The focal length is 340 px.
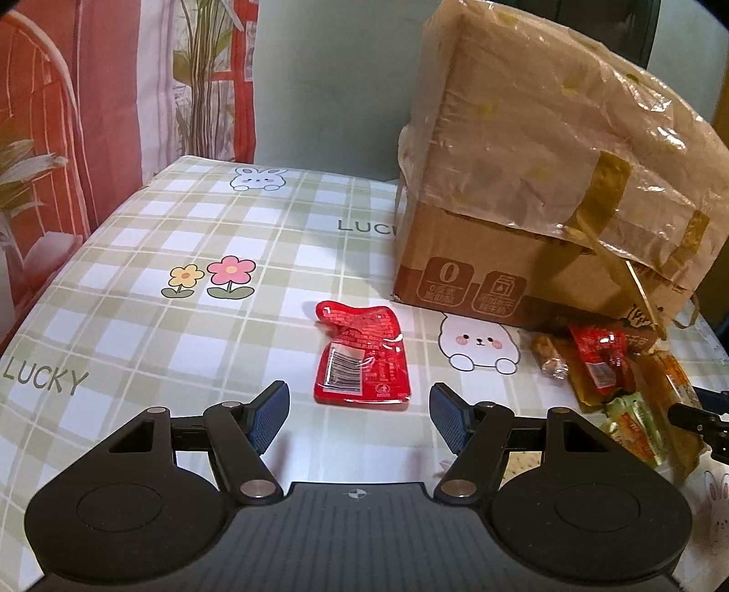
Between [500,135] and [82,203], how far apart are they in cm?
41.7

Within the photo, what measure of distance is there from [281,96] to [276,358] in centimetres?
103.4

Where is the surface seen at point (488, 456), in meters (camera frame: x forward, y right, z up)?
(0.070, 0.030, -0.035)

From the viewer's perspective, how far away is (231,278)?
0.260 meters

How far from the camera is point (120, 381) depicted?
17.7 cm

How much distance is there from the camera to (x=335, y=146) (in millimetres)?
1233

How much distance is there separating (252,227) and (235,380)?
172 mm

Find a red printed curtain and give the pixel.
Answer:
[69,114]

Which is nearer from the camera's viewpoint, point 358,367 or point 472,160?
point 472,160

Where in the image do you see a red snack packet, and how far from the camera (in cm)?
[365, 360], 21.6 cm

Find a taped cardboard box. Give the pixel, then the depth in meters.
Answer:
[547,182], 0.174 meters

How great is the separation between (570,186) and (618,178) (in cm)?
3.7

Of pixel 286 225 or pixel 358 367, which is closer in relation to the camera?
pixel 358 367

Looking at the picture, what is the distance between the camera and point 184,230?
298mm

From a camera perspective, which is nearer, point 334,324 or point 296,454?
point 296,454

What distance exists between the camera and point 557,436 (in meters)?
0.073

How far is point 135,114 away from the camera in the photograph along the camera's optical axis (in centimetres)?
32.3

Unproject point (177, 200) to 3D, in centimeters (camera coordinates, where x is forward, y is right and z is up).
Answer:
(33.8, -20.7, 12.4)

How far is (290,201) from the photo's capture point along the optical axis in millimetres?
361

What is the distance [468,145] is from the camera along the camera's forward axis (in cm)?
17.1
